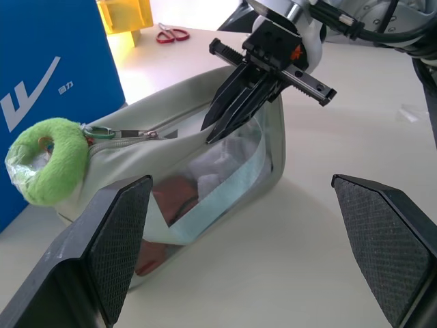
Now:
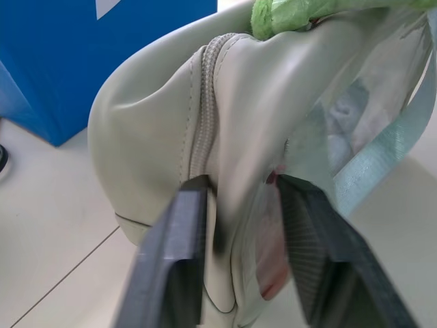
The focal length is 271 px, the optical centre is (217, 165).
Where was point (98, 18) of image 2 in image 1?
[13, 128]
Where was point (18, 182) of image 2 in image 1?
out of view
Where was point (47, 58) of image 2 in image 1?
out of view
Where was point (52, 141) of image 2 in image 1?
out of view
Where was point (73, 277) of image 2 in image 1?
out of view
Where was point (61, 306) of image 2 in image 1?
out of view
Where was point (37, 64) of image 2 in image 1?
out of view
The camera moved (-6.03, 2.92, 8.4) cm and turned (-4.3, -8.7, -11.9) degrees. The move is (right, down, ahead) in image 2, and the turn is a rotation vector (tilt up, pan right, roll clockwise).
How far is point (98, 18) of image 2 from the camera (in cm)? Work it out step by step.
In image 1: (13, 128)
Lens distortion: small
Without the rotation = (13, 128) rotated by (4.3, 8.7, 11.9) degrees = (81, 77)
Shift in y = 77 - 18 = 59 px
Pixels from centre = 77 - 165 = -88 px
Depth = (focal length * move down - pixels from centre * move ahead) / shift = (271 * 2.92 - (-88) * 8.4) / 59 = (791.32 - (-739.2)) / 59 = 1530.52 / 59 = 25.9 cm
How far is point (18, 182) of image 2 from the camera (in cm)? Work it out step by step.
In image 1: out of view, so can't triangulate
Depth ≈ 24.8 cm
